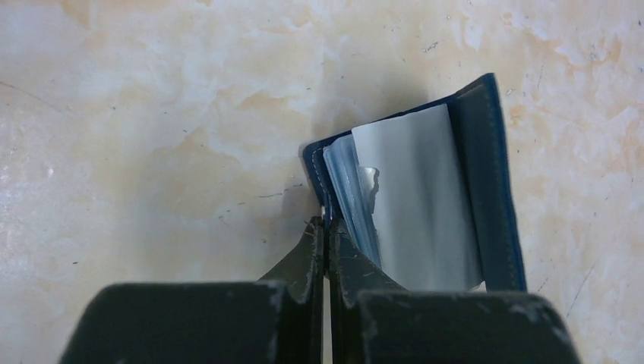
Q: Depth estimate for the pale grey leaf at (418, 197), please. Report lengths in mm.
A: 155 mm
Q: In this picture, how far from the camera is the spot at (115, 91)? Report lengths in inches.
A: 5 in
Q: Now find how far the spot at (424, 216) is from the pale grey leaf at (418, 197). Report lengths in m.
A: 0.01 m
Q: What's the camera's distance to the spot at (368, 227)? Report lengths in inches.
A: 6 in
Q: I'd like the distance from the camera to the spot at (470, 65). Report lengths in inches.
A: 7 in
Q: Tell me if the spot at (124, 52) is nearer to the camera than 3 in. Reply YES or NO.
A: NO
